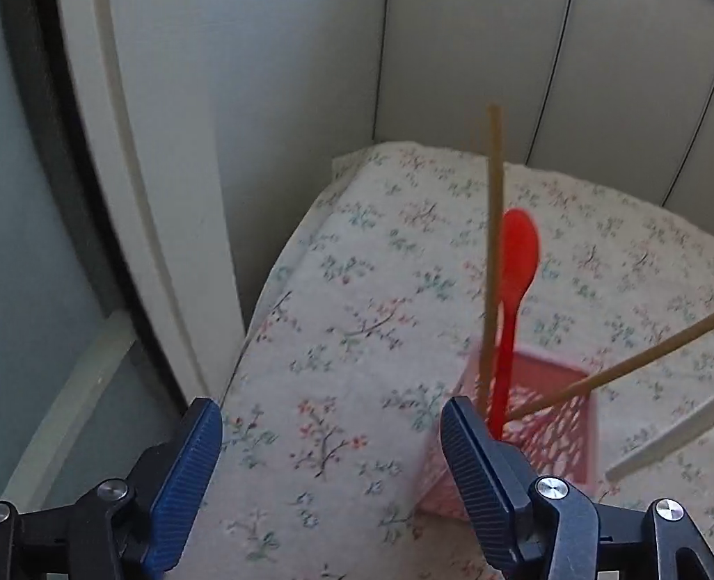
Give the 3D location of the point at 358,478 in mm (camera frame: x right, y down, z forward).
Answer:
(2, 121, 258)

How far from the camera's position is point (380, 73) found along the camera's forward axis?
953 millimetres

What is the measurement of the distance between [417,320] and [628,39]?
86.0cm

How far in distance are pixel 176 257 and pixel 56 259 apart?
63mm

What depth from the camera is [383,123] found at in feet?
3.444

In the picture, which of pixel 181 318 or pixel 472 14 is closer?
pixel 181 318

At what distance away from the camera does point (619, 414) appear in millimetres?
306

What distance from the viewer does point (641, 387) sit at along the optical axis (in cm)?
32.7

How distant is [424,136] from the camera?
1035 millimetres

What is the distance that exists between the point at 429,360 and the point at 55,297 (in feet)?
0.867

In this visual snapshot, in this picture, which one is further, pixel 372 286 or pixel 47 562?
pixel 372 286

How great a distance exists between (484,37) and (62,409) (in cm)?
99.5

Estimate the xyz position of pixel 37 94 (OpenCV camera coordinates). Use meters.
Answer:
(-0.104, -0.065, 0.101)

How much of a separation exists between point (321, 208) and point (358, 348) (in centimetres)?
21.0

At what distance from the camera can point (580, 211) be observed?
1.640 ft

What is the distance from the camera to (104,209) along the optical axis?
13.6 cm

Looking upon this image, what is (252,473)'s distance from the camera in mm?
248

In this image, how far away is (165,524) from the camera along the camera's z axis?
0.226 feet

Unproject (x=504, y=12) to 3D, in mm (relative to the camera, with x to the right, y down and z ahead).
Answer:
(328, -603, 754)

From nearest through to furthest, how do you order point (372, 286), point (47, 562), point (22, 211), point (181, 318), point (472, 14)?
point (47, 562)
point (22, 211)
point (181, 318)
point (372, 286)
point (472, 14)

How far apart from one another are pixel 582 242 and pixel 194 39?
458 mm

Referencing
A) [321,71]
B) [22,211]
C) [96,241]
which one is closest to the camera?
[22,211]

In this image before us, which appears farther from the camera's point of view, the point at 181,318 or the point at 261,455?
the point at 261,455
